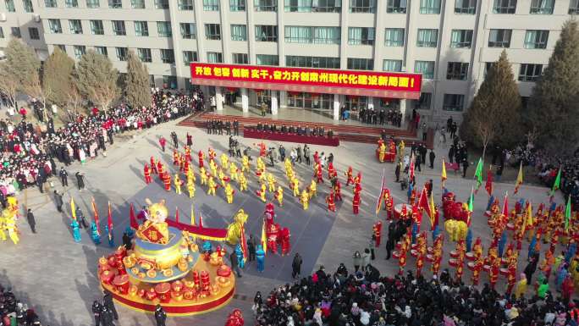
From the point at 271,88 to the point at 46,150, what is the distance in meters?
18.4

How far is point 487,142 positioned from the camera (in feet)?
107

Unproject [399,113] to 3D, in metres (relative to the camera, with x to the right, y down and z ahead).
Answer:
(9.20, -4.09, 39.84)

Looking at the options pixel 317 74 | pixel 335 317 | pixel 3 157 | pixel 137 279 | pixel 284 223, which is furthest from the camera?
pixel 317 74

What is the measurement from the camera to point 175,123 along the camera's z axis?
42625mm

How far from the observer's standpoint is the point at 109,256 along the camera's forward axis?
21.0 meters

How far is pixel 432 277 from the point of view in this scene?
20.5 meters

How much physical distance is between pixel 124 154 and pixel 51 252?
43.2 ft

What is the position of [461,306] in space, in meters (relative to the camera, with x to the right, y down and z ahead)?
(5.91, 4.91, 16.41)

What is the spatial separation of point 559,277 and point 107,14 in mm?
45945

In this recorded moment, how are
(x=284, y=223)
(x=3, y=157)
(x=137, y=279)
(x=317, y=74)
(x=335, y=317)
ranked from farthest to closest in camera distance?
1. (x=317, y=74)
2. (x=3, y=157)
3. (x=284, y=223)
4. (x=137, y=279)
5. (x=335, y=317)

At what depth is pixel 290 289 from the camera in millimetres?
18109

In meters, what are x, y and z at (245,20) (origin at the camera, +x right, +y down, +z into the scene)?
(-4.04, -12.92, 43.44)

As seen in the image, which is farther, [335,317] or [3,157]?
[3,157]

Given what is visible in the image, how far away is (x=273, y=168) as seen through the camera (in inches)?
1287

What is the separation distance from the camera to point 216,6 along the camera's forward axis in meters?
44.1

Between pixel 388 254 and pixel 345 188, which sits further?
pixel 345 188

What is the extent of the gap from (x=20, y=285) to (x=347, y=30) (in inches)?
1215

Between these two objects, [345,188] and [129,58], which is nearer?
[345,188]

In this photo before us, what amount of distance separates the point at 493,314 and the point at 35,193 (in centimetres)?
2656

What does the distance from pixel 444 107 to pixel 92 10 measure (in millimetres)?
36144

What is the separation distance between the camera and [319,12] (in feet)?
135

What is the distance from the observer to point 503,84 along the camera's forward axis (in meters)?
32.6
